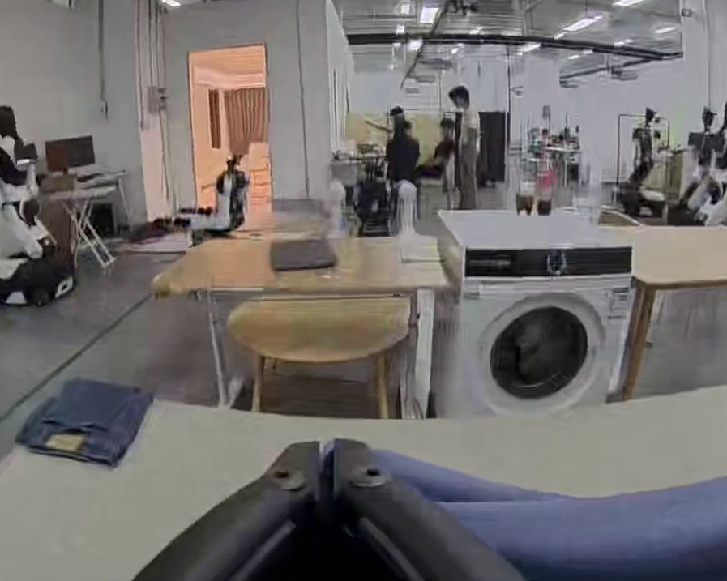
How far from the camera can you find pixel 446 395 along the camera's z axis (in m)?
1.618

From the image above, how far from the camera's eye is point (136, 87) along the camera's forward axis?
4912 millimetres

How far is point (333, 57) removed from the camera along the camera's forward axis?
595.1 cm

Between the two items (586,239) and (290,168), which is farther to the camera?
(290,168)

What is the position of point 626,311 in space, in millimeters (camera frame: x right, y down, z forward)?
(879, 87, 1400)

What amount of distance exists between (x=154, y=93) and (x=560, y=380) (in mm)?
5910

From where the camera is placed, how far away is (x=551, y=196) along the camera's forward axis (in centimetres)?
178.9

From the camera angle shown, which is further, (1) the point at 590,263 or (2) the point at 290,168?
(2) the point at 290,168

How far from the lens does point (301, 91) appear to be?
18.666 feet

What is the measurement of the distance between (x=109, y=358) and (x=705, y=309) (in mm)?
4014

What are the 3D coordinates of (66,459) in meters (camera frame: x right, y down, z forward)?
(-0.598, 0.367, 0.785)

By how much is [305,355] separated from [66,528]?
104.8cm

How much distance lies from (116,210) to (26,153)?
2.483 metres

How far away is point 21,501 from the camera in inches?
25.49

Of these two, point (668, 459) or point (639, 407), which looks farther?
point (639, 407)

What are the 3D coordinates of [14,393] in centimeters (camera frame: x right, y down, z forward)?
(-180.6, 59.6, 192.9)

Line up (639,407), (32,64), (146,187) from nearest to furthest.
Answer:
1. (639,407)
2. (32,64)
3. (146,187)

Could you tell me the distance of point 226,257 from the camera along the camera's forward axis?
169.0 centimetres

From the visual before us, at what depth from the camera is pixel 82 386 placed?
979 mm

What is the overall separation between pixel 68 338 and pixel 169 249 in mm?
2110

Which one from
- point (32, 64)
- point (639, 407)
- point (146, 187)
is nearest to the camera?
point (639, 407)

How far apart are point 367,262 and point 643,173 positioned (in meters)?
5.873

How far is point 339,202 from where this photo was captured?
273.5cm
